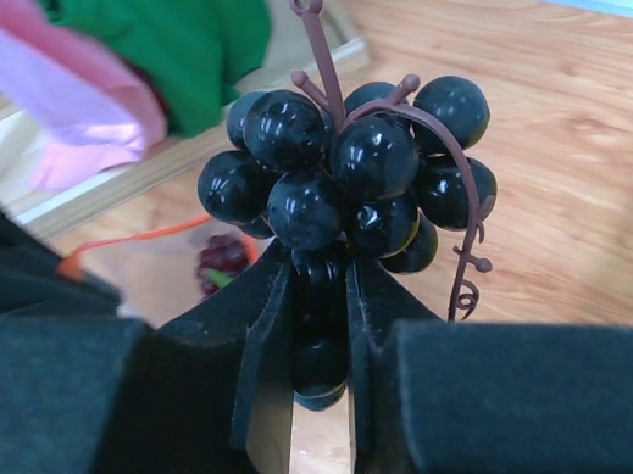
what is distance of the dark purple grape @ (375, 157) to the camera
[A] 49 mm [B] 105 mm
B
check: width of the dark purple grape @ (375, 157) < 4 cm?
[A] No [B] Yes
B
